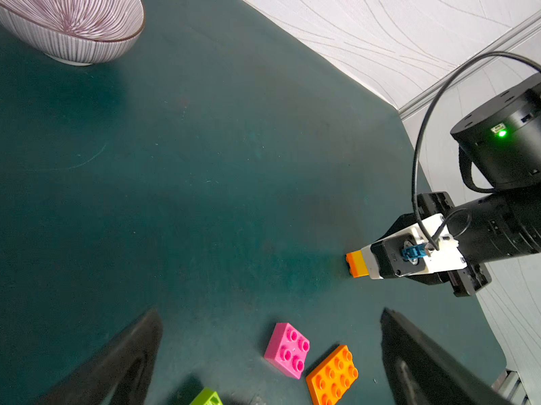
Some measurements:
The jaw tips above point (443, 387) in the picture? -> yes
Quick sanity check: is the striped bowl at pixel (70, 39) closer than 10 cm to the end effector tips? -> no
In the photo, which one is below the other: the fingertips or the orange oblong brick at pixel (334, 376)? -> the orange oblong brick at pixel (334, 376)
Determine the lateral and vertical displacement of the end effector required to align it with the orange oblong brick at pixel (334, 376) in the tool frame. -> right: 6.1 cm and down: 16.6 cm
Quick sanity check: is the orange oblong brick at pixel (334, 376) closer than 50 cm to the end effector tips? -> yes
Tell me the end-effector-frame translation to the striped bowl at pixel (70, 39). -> left: 14.5 cm, up: 10.9 cm and forward: 12.9 cm
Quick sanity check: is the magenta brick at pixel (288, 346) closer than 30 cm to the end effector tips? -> yes
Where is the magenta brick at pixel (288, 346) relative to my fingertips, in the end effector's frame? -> right: 1.4 cm, down: 12.0 cm and forward: 6.4 cm
